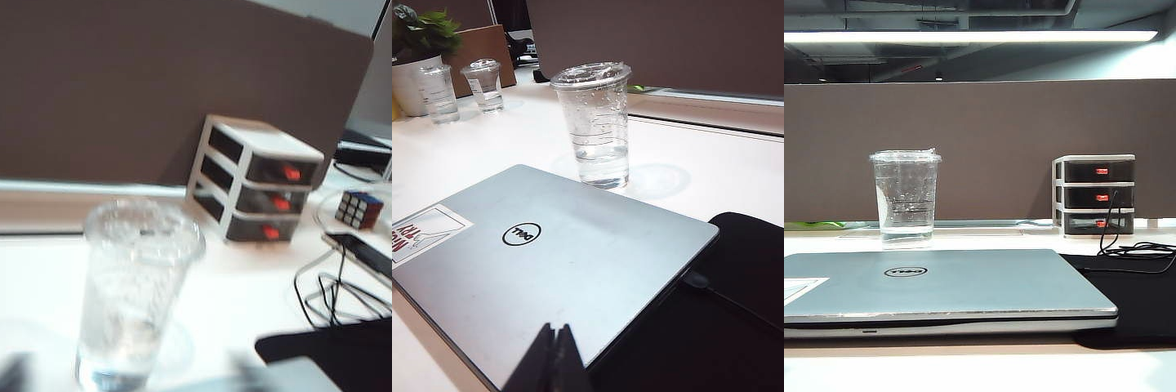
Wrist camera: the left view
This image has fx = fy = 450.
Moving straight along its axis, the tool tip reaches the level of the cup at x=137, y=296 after 0.188 m.
